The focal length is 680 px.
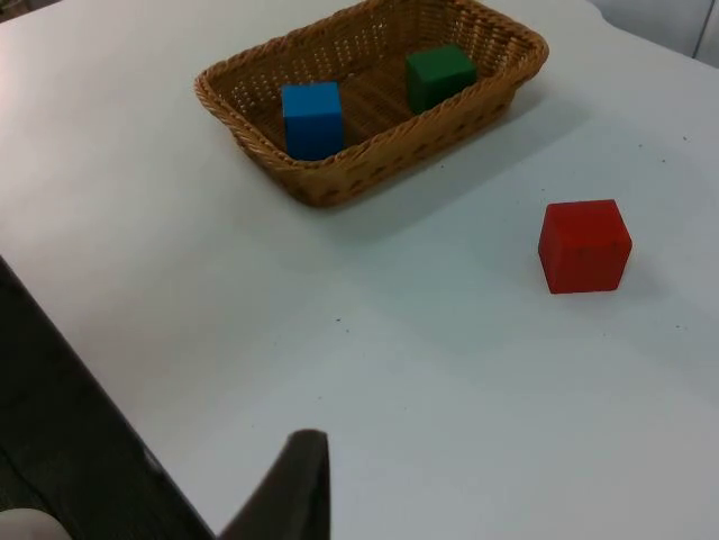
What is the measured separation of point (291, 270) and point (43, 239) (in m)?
0.21

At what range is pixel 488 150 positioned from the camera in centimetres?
63.8

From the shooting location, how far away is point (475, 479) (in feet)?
1.38

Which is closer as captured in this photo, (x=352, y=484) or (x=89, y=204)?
(x=352, y=484)

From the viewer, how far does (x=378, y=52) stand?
2.362ft

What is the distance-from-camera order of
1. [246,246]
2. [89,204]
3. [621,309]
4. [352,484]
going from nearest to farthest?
[352,484] < [621,309] < [246,246] < [89,204]

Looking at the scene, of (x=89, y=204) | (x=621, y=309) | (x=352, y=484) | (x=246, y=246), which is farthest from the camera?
(x=89, y=204)

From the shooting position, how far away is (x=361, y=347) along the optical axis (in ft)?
1.61

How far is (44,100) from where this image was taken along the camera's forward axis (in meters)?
0.72

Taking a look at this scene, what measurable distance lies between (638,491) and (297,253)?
300mm

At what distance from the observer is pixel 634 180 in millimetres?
600

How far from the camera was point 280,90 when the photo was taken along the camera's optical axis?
0.67 meters

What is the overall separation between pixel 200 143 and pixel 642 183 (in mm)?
404

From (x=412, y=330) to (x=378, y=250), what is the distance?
0.284ft

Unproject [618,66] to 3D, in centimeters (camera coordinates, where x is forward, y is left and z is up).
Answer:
(72.3, -27.2, 23.3)

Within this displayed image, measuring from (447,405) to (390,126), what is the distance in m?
0.30

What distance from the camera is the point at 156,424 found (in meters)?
0.45

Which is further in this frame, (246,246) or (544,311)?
(246,246)

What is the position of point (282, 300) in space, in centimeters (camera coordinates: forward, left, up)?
(52.2, 5.8, -0.9)

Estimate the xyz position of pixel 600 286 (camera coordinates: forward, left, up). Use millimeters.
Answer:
(511, -180, 2)

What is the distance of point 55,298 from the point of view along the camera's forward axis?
0.53 metres

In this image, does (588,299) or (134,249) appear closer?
(588,299)

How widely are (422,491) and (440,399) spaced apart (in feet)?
0.22
